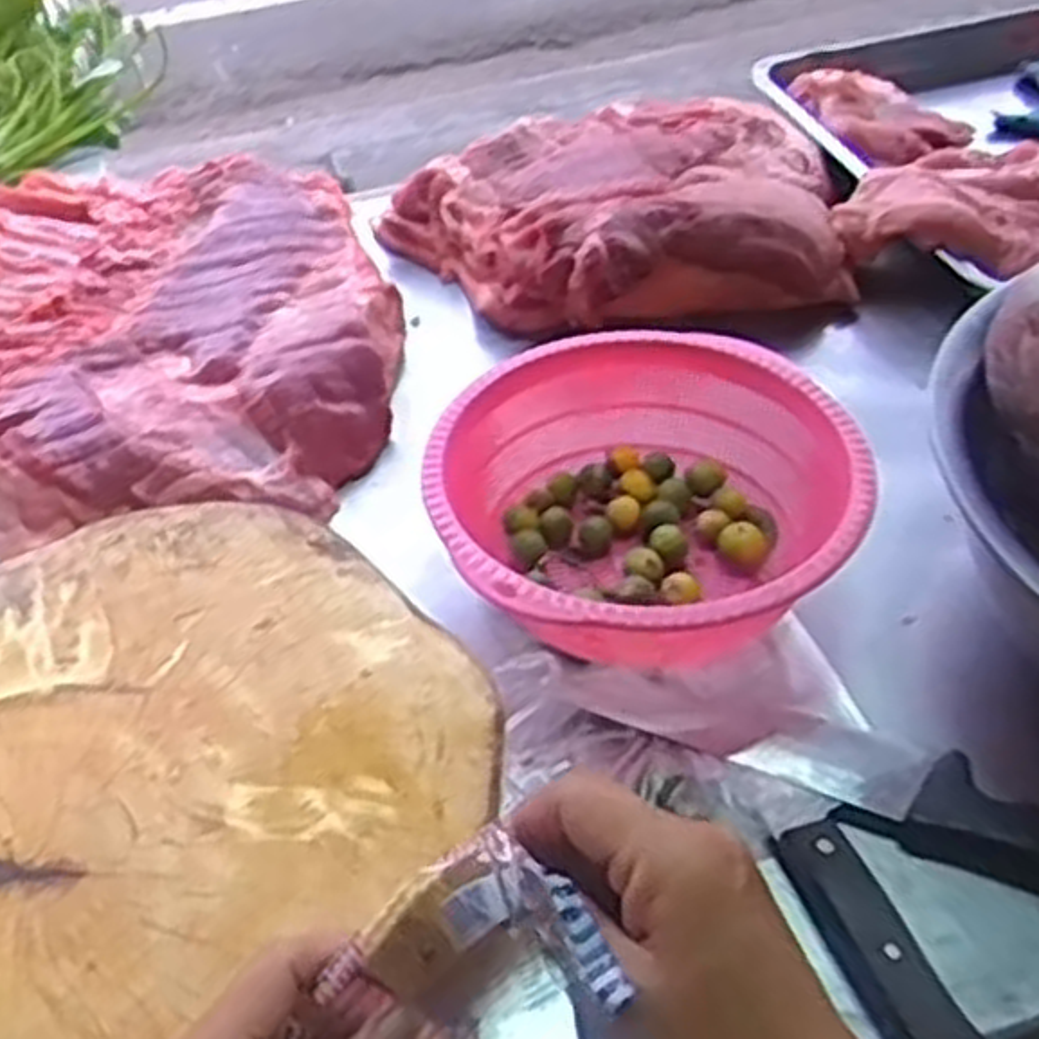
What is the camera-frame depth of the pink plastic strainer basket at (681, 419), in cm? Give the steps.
Opposite edges: (421, 497), (878, 497)
True size across the view: about 26.2 cm
Apparent size = 878 - 421 = 457 px
Focal length: about 1230 px
Depth = focal length * true size / apparent size = 1230 * 26.2 / 457 = 70.5 cm
